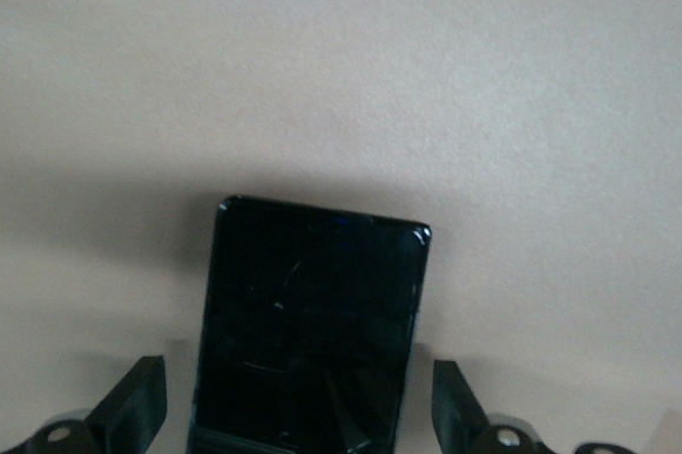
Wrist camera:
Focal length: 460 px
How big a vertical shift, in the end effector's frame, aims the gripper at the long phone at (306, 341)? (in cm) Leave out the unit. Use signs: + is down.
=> -1.4
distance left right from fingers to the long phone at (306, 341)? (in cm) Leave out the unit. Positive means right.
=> 0.2
